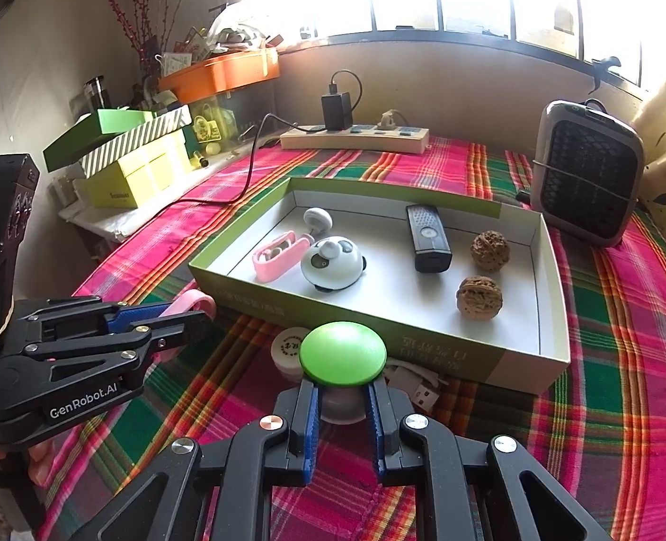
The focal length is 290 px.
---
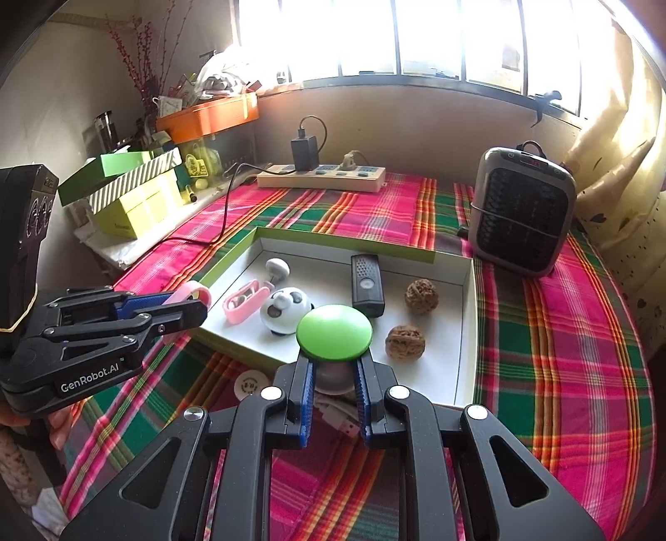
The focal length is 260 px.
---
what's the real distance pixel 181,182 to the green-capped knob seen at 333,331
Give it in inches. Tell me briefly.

approx 26.5 inches

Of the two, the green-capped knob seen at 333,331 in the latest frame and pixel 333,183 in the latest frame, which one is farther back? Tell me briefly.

Pixel 333,183 in the latest frame is the more distant one.

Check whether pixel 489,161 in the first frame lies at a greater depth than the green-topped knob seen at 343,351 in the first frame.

Yes.

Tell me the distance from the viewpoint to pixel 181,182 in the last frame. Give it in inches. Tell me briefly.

Roughly 22.4 inches.

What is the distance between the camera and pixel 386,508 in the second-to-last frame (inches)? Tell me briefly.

About 3.8 inches from the camera.

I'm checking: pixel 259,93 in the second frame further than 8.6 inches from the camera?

Yes.

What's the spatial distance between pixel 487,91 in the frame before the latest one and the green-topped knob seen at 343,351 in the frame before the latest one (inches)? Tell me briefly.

21.8 inches

